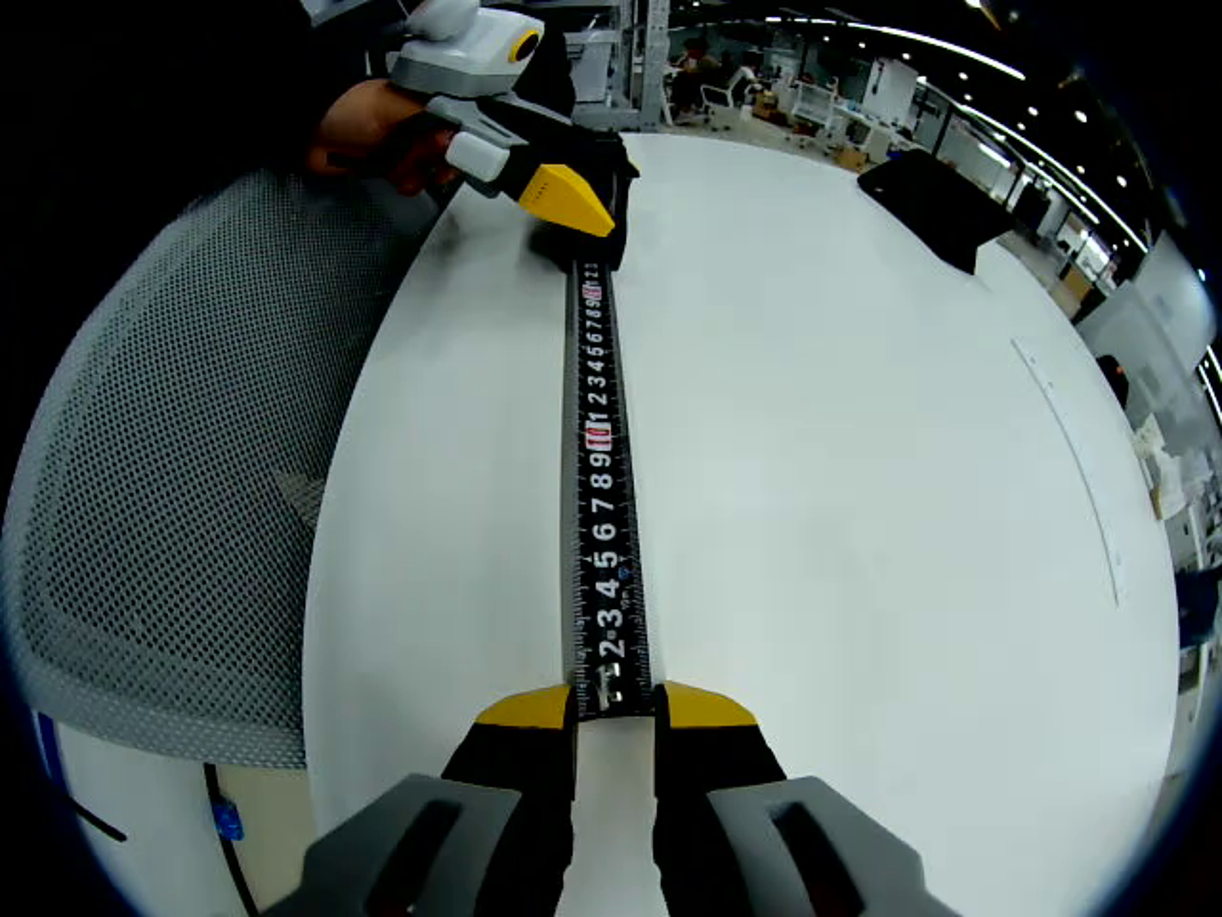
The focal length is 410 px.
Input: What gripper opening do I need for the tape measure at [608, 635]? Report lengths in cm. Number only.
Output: 2.4
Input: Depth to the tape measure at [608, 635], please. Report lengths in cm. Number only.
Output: 11.8
